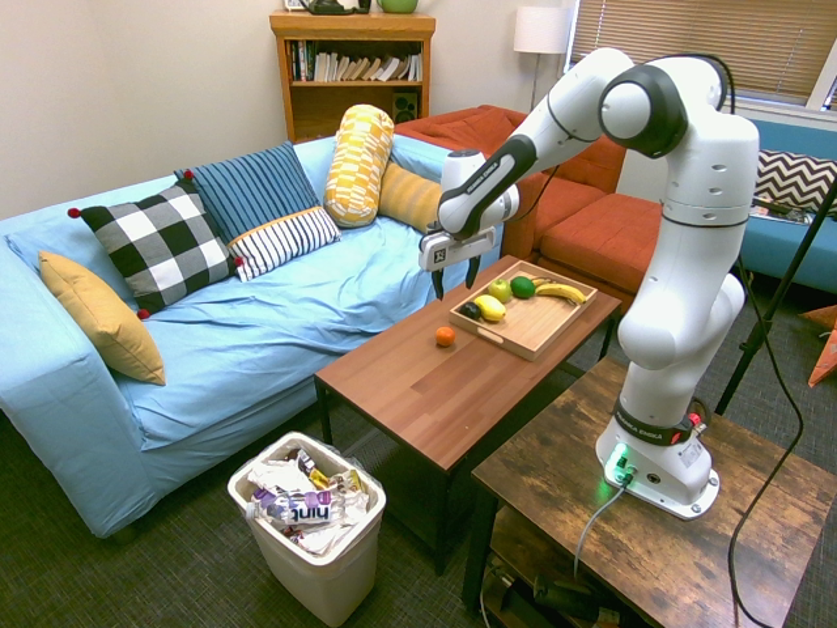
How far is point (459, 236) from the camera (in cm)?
100.3
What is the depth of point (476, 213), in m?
0.96
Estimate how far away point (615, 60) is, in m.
0.75
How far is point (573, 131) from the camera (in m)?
0.81
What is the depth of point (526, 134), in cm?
85.3
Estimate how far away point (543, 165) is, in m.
0.87
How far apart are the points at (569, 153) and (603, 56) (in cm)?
15.2
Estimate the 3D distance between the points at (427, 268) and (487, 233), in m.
0.17
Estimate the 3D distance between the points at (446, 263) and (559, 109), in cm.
46.1
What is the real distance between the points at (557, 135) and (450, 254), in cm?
40.9
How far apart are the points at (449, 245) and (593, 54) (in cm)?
50.1
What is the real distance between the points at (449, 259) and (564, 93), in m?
0.47
